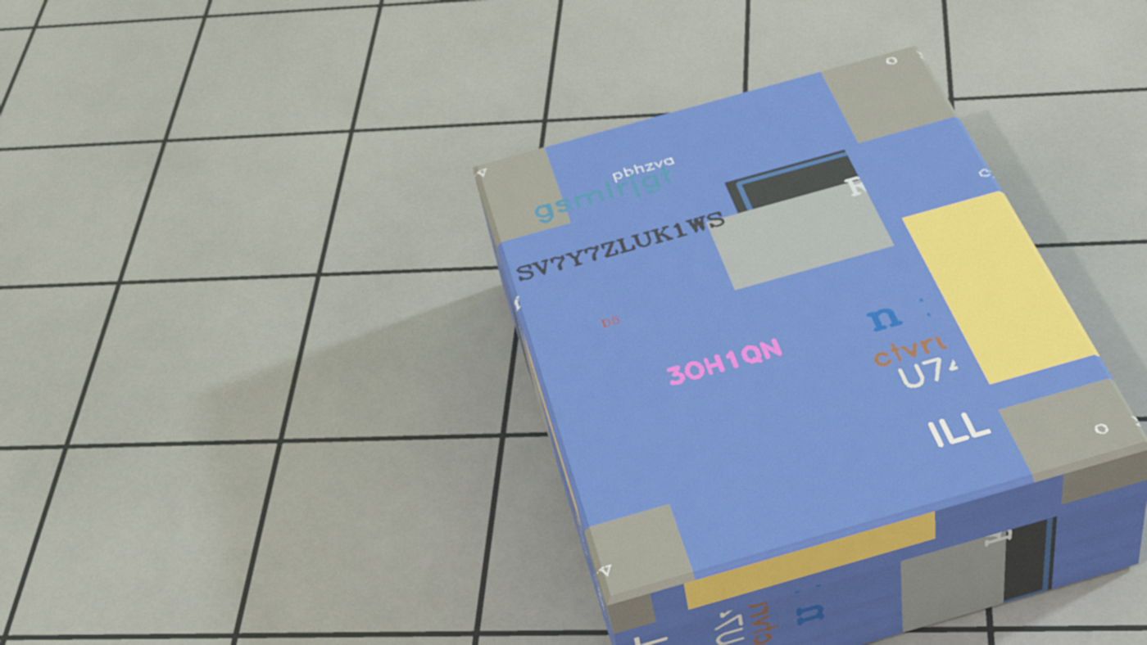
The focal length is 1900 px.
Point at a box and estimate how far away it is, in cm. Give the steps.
Pixel: (809, 368)
Endpoints: (550, 439), (1060, 291)
Size in the image = sqrt((1060 - 550)**2 + (439 - 291)**2) = 531 px
Actual size ~ 7.4 cm
Distance from the camera = focal length * actual size / size in the image = 1900 * 7.4 / 531 = 26.5 cm
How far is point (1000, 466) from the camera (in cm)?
24.7
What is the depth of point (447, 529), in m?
0.29
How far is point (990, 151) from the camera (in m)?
0.33
